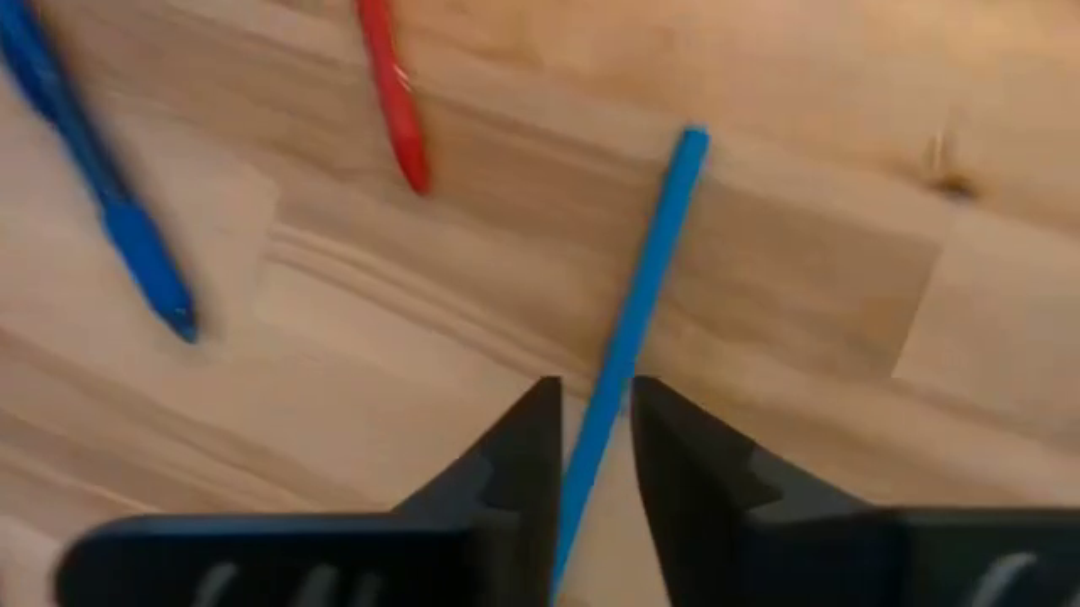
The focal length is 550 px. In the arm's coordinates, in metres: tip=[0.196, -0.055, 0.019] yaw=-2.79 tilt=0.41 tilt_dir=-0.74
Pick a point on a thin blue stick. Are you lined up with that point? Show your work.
Thin blue stick: at (650, 268)
Spot straight below the gripper: (617, 375)
Gap right in the picture ≈ 0.008 m
Gap up in the picture ≈ 0.028 m
Picture right, in the arm's axes = (cos(yaw), sin(yaw)) = (cos(-2.79), sin(-2.79)) = (-0.939, -0.344)
Picture up, in the arm's axes = (-sin(yaw), cos(yaw)) = (0.344, -0.939)
Move = gap right × picture right + gap up × picture up = 0.008 × (-0.939, -0.344) + 0.028 × (0.344, -0.939) = (0.002, -0.029) m
Target = tip + move = (0.196, -0.055) + (0.002, -0.029) = (0.198, -0.084) m
Distance to move = √(0.002² + (-0.029)²) = 0.029 m
Lined up (within 0.02 m)? 0.029 ≥ 0.02, so no
